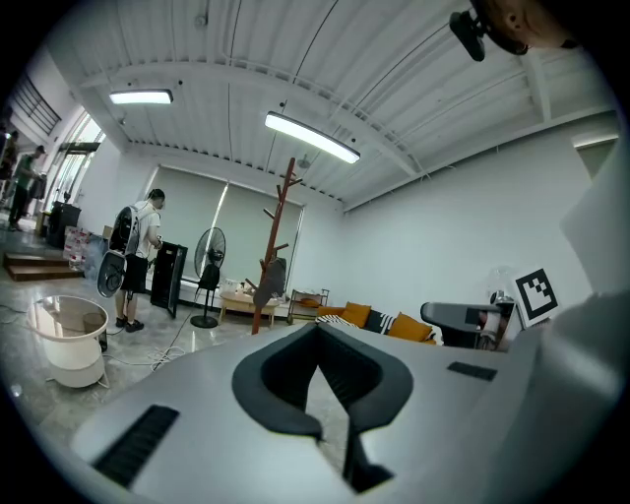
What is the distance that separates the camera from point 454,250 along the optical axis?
137.5cm

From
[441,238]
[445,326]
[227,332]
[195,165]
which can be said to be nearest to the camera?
[445,326]

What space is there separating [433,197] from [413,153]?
0.687 metres

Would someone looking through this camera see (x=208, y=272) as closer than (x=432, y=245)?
No

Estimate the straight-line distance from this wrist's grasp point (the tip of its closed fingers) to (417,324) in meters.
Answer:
1.934

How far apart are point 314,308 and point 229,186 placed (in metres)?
3.103

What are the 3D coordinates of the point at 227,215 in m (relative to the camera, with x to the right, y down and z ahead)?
(-1.777, -0.746, 2.698)

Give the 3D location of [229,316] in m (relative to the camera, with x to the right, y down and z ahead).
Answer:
(-1.562, 1.172, 2.354)

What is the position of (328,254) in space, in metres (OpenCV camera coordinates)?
(0.281, 0.057, 3.400)

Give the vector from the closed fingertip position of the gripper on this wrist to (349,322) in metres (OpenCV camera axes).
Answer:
(0.547, 1.104, 2.163)

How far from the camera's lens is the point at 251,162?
8.326ft

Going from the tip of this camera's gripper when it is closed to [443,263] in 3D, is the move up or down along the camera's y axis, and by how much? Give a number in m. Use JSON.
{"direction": "down", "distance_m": 0.084}

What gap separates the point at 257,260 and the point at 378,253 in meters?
2.330

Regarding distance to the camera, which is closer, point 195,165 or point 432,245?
point 432,245

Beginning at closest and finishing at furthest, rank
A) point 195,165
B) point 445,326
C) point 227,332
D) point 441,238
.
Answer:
point 445,326 → point 441,238 → point 227,332 → point 195,165

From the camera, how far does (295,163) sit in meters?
2.449

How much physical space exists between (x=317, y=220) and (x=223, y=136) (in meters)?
2.449

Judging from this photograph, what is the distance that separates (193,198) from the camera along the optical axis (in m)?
2.408

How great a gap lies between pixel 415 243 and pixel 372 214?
116.1 centimetres

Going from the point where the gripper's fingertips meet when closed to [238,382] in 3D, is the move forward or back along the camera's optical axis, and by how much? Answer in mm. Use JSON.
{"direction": "back", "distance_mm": 57}

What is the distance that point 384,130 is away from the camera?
1451 mm

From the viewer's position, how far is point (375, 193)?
2.585 m

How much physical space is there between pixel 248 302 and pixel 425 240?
2.717m

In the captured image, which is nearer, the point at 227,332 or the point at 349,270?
the point at 227,332

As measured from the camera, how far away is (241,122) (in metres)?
1.592

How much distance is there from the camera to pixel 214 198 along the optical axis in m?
2.589

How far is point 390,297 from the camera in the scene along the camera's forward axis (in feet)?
6.700
